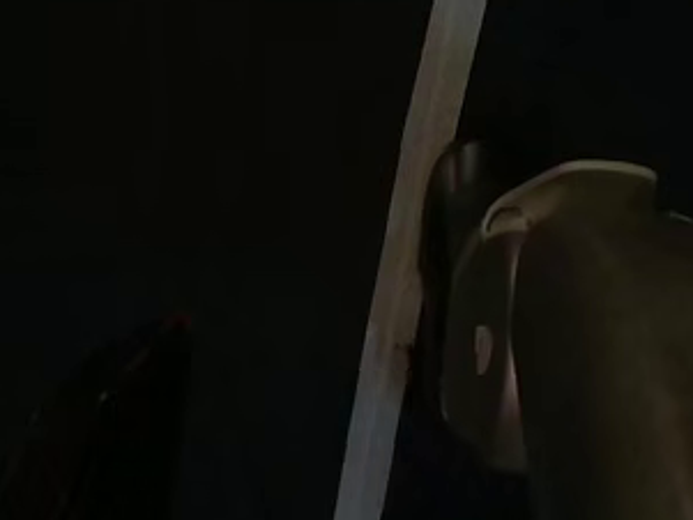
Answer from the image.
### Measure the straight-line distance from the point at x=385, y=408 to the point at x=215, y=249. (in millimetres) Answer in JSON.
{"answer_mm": 163}

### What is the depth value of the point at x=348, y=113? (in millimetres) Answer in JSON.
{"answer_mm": 616}

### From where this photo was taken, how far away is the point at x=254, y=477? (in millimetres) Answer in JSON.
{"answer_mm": 671}

